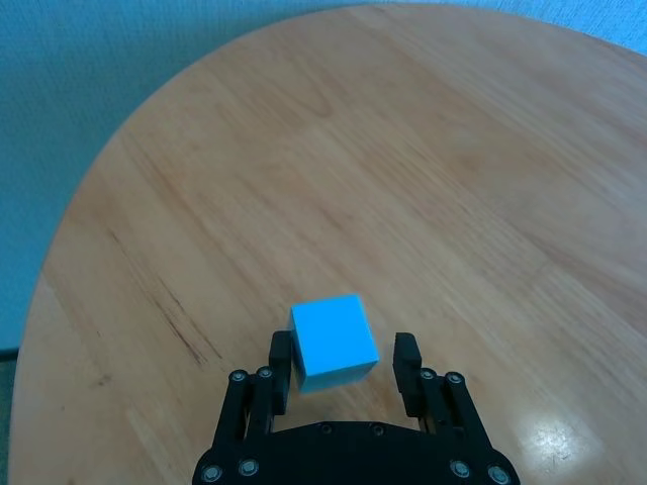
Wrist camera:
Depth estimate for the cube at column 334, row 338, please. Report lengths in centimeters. Approximately 15.9cm.
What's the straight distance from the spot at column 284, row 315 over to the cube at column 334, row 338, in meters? Approximately 0.042m.
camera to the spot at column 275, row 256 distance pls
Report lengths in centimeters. Approximately 21.2cm.
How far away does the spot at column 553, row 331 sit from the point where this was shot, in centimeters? Approximately 21.1cm.
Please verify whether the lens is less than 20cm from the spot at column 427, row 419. Yes.
